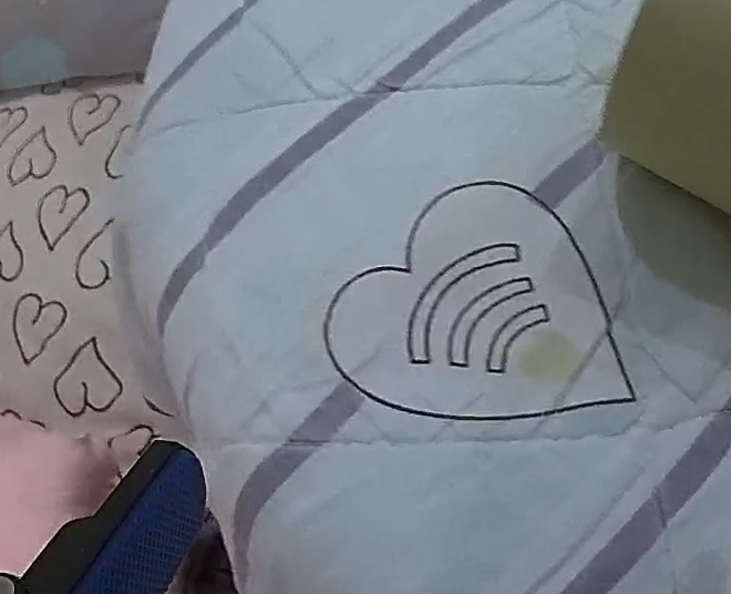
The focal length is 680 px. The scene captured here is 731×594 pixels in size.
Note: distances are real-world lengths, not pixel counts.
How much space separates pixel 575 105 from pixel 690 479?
4.02 inches

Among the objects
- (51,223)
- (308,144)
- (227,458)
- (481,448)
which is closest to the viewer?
(481,448)

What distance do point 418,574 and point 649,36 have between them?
119 millimetres

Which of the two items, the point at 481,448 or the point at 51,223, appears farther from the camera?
the point at 51,223

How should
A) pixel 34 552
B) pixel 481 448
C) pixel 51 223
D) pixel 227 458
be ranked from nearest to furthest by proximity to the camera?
pixel 481 448
pixel 227 458
pixel 34 552
pixel 51 223

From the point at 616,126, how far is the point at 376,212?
0.064m

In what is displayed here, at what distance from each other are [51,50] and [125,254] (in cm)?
79.3

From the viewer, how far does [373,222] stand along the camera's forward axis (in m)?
0.172

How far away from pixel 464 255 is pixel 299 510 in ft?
0.235

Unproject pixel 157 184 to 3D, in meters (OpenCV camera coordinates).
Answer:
(-0.064, -0.033, 0.201)

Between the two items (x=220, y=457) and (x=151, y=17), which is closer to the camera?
(x=220, y=457)

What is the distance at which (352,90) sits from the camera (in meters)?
0.193

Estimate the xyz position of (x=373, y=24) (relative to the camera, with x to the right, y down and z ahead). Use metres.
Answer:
(0.001, -0.085, 0.203)

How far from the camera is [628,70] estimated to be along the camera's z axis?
122 mm

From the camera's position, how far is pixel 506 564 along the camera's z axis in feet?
0.437

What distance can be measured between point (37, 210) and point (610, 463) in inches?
32.60

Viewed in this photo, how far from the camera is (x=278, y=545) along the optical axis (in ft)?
0.504

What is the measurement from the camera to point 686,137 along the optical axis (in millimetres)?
126

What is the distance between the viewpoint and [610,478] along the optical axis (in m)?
0.134

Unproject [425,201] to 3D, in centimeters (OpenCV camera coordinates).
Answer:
(1.5, -2.4, 17.1)

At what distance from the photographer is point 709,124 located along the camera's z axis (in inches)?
4.68

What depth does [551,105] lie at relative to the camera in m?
0.175

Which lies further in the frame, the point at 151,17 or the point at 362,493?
the point at 151,17
